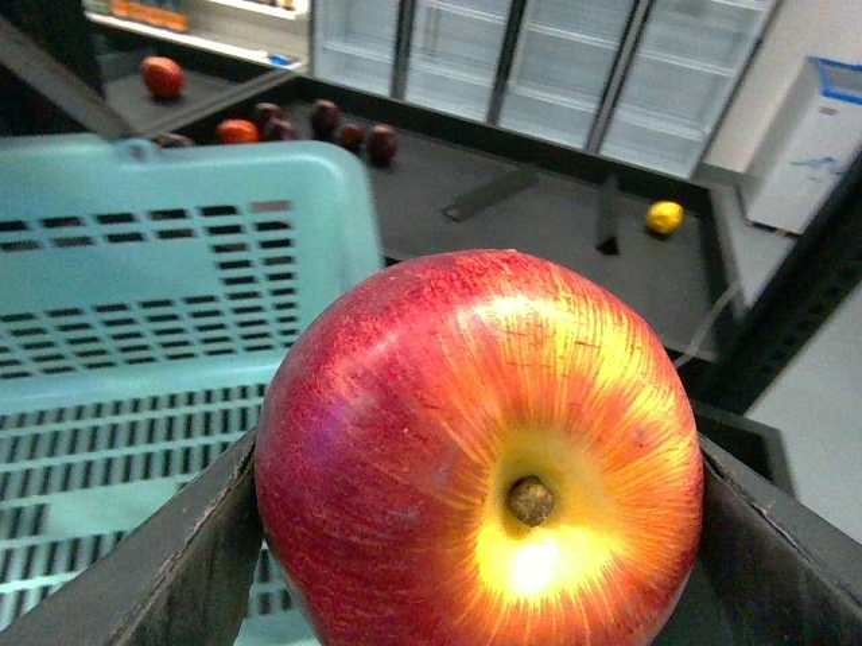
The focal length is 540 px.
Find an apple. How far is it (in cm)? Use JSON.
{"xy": [445, 405], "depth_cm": 7.0}
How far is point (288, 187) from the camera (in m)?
0.318
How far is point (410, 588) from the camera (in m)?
0.068
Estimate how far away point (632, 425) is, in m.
0.076
